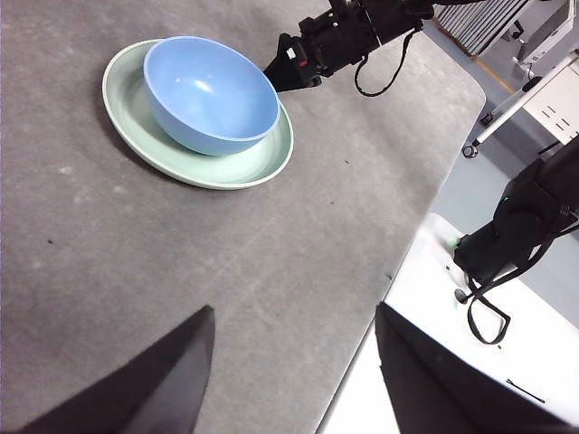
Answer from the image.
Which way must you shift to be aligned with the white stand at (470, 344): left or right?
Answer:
I'd say right.
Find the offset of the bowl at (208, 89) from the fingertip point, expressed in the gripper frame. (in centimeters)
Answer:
10.1 cm to the left, 4.3 cm up and 38.4 cm forward, gripper frame.
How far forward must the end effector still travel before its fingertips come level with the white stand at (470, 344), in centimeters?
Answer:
It's 28.3 cm.
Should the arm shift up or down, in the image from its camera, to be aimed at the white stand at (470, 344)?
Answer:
Shift down.
